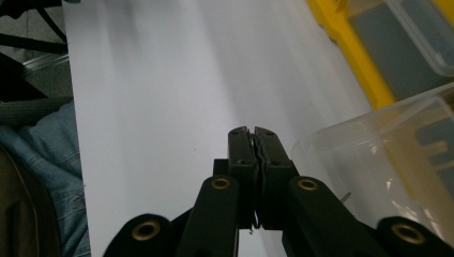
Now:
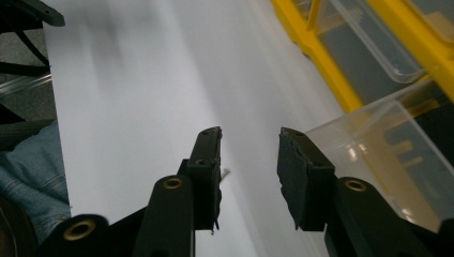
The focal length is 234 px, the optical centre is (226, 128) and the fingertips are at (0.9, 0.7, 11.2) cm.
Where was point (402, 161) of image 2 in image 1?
[433, 163]
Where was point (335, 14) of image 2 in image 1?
out of view
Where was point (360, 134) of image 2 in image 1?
[387, 131]
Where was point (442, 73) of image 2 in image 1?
out of view
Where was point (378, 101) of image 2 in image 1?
[415, 96]
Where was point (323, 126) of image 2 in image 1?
[347, 123]
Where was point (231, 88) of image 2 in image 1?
[250, 75]
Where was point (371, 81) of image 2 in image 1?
[407, 74]
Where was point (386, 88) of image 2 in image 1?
[426, 82]
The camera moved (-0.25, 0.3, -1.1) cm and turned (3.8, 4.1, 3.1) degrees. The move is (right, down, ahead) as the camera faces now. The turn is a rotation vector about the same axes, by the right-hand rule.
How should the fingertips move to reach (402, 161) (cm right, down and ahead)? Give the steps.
Match in image 1: (433, 163)
Lens distortion: small
Corrected for the turn = (433, 163) rotated by (-3.8, -4.1, -3.1) degrees = (409, 166)
Parallax in x = 409 − 402 = 7 px, too small to triangulate
Estimated depth ≈ 16.5 cm
Right of the camera = (x − centre x) × depth ÷ focal length = (402 − 226) × 16.5 ÷ 234 = 12.4 cm
Down from the camera = (y − centre y) × depth ÷ focal length = (161 − 128) × 16.5 ÷ 234 = 2.3 cm
From the fingertips = (right, down, depth) − fingertips = (12.4, 2.3, 16.5) − (0.9, 0.7, 11.2) = (11.5, 1.6, 5.3) cm
Between the fingers? no
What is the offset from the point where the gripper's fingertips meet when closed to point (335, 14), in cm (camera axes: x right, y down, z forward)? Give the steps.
Match in image 1: out of view, so can't triangulate
Estimated depth ≈ 20.5 cm
Right of the camera ≈ 9.7 cm
Down from the camera ≈ -10.1 cm
From the fingertips = (right, down, depth) − fingertips = (9.7, -10.1, 20.5) − (0.9, 0.7, 11.2) = (8.8, -10.8, 9.3) cm
Between the fingers? no
